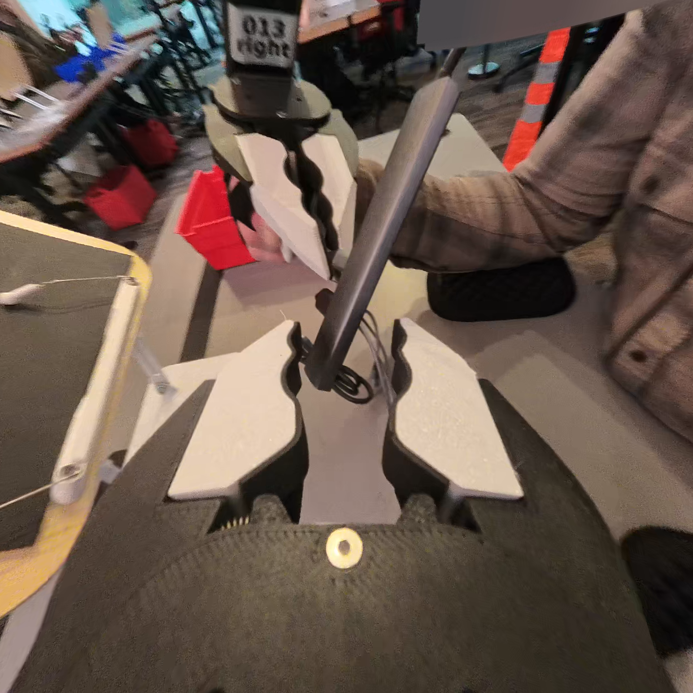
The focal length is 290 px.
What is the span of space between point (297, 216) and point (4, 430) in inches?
9.94

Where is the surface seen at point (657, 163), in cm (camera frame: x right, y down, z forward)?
(25.6, -15.1, 23.9)

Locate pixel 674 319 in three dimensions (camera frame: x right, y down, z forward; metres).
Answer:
(0.284, -0.023, 0.252)

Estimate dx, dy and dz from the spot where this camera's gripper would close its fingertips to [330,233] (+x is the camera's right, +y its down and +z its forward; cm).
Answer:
(-0.9, -5.0, 1.3)

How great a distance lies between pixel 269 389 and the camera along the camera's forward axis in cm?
8.7

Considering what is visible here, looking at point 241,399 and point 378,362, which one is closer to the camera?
point 241,399

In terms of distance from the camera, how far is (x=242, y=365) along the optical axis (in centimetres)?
9.7

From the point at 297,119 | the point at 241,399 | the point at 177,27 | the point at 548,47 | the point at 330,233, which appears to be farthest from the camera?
the point at 177,27

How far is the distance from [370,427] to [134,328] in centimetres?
27.6

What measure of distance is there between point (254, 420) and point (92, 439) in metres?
0.22

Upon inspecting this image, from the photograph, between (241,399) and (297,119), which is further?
(297,119)

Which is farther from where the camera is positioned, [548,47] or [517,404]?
[548,47]

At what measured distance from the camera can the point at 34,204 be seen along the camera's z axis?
5.997 feet

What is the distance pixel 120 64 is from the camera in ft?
7.43

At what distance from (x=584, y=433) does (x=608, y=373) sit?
80 millimetres

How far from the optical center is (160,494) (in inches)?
2.38

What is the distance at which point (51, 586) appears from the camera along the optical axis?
33.2cm

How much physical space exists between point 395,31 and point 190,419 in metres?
2.69

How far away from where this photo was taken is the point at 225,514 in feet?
0.20

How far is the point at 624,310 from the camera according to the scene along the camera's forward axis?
305mm

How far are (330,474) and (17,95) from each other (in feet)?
9.54

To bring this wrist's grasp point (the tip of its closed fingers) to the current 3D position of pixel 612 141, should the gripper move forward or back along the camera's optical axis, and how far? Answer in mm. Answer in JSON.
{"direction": "forward", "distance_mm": 120}

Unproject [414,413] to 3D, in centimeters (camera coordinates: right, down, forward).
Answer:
(1.8, 1.8, 7.9)

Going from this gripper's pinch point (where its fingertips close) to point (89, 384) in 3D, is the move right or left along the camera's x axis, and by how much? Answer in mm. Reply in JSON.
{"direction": "left", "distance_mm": 214}

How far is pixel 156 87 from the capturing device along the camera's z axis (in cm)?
322.8

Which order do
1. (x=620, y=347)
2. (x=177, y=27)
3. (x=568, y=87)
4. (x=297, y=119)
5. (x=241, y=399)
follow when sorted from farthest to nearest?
1. (x=177, y=27)
2. (x=568, y=87)
3. (x=620, y=347)
4. (x=297, y=119)
5. (x=241, y=399)

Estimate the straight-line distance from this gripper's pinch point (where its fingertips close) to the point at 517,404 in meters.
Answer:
0.28
